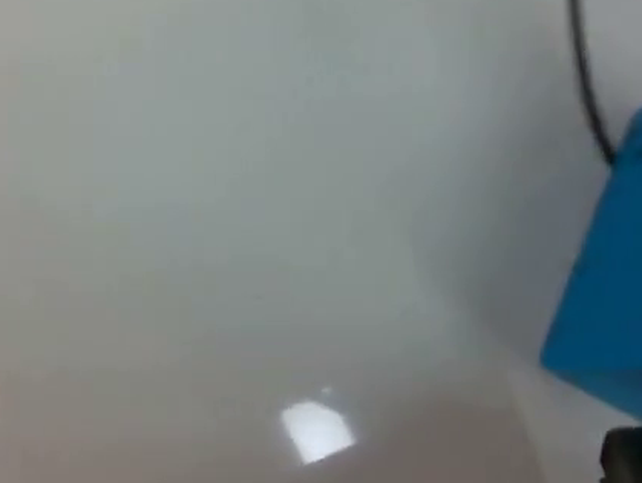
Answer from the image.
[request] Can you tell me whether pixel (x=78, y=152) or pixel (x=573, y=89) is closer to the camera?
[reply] Pixel (x=78, y=152).
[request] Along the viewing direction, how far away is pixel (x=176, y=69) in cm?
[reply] 14 centimetres.
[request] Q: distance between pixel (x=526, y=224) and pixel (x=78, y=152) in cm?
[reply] 7 centimetres.
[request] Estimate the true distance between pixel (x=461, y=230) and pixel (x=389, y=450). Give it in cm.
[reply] 4 centimetres.
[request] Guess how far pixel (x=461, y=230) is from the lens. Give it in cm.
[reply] 15 centimetres.
